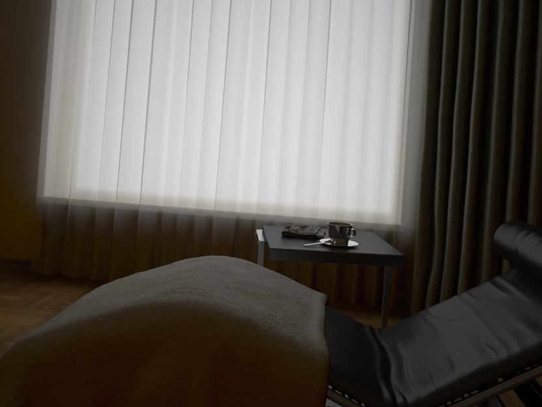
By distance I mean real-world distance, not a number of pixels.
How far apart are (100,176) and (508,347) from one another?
7.98ft

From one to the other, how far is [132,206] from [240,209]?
62 centimetres

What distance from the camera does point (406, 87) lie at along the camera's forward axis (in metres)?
3.08

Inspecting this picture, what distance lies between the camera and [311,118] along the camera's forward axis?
3.16m

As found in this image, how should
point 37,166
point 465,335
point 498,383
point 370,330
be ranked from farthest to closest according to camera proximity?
point 37,166, point 370,330, point 465,335, point 498,383

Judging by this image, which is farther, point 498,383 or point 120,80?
point 120,80

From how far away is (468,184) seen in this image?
2793 mm

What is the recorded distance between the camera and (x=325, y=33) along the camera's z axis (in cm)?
309

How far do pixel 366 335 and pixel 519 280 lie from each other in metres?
0.49

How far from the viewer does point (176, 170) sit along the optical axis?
327 centimetres

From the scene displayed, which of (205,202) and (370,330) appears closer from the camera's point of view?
(370,330)

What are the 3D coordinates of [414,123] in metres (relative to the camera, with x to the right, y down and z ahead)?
(0.77, -0.43, 3.11)

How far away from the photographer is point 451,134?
9.63 feet

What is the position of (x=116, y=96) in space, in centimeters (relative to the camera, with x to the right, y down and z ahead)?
(-88, -61, 325)

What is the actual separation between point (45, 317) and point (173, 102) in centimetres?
128

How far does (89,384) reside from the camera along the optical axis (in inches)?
56.9

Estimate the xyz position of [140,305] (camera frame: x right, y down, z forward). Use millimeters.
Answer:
(-320, 247, 1456)

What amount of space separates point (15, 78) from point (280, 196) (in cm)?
173

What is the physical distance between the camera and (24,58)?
11.0 feet

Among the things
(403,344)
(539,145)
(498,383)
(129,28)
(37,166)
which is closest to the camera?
(498,383)

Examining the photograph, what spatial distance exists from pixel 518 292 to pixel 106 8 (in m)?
2.61

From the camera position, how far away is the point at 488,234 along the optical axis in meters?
2.74

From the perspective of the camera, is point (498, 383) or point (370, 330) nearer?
point (498, 383)
